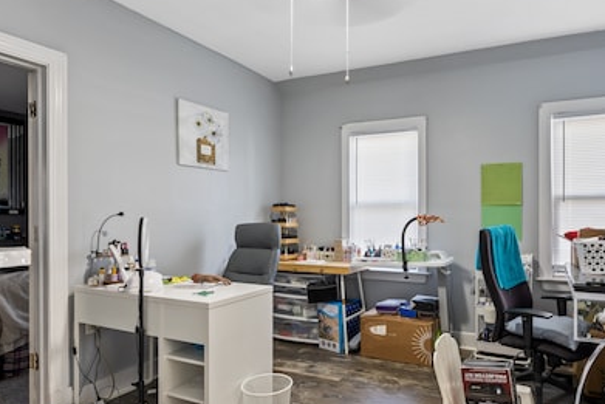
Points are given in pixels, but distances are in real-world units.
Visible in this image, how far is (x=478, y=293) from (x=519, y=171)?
111cm

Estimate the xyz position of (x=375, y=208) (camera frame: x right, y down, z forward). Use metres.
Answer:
(0.76, 0.07, 4.12)

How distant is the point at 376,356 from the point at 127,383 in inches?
73.8

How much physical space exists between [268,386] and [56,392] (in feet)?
4.24

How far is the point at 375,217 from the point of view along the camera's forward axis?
4114 millimetres

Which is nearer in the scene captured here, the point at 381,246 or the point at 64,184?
the point at 64,184

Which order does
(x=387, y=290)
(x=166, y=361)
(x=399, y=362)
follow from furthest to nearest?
(x=387, y=290) > (x=399, y=362) > (x=166, y=361)

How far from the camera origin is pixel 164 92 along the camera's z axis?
3420mm

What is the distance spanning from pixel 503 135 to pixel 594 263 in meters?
1.41

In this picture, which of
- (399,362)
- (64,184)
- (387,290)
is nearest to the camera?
(64,184)

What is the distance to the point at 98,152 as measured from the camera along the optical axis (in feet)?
9.72

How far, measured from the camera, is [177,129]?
11.5ft

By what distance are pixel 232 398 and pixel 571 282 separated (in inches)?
83.4

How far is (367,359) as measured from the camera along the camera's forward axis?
11.0 ft

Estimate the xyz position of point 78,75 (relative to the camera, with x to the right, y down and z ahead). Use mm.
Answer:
(-1348, -768, 2881)

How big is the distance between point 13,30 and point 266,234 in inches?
77.2

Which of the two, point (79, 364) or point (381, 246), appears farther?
point (381, 246)

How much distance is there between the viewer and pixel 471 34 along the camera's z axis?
10.8 ft

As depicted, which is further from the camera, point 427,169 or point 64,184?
point 427,169

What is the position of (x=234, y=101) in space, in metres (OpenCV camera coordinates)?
(-0.59, -0.92, 4.10)

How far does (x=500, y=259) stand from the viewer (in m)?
2.43

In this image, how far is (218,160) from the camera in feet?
12.7

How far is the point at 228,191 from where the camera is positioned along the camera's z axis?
400 cm
